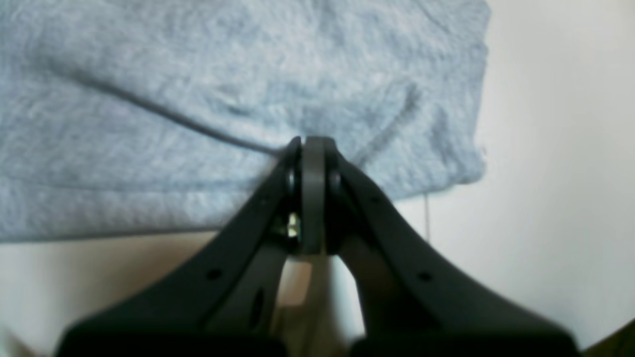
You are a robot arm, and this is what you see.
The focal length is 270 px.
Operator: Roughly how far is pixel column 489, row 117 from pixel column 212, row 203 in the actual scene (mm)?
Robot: 146 millimetres
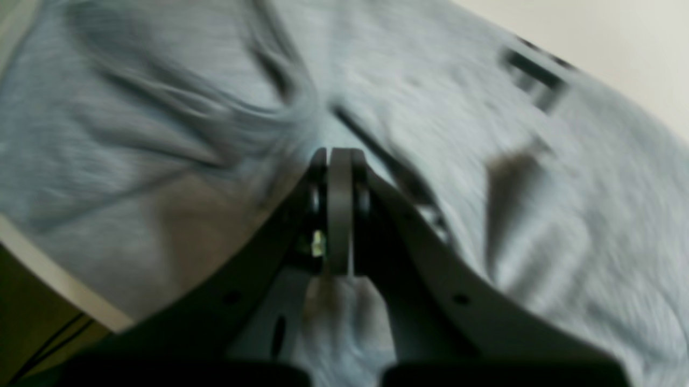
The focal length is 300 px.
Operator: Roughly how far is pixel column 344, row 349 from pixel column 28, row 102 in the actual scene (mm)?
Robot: 240 millimetres
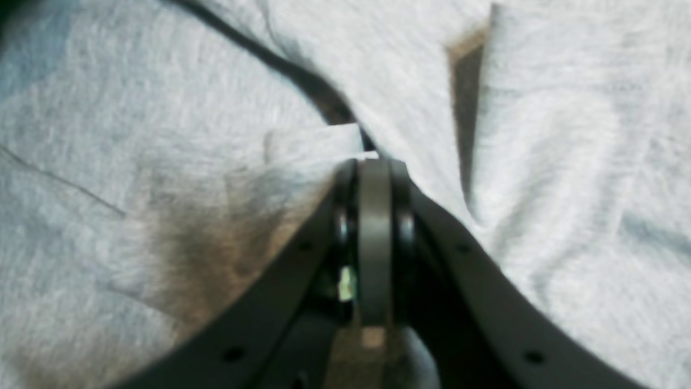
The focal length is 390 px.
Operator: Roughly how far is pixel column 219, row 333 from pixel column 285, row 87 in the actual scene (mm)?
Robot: 107 millimetres
